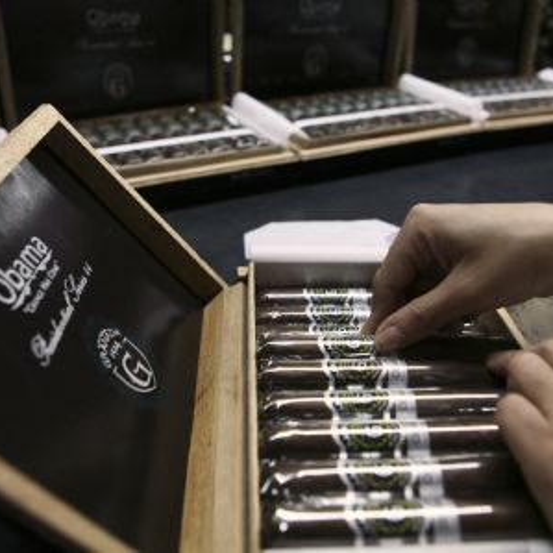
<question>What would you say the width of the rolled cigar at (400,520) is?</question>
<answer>2.2 cm</answer>
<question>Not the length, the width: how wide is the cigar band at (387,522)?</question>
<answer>2.0 cm</answer>
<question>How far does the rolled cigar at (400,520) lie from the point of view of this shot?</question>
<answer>42.8 cm</answer>
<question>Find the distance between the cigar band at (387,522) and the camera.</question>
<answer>42.8 cm</answer>
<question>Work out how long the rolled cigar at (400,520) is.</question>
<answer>13.5 cm</answer>
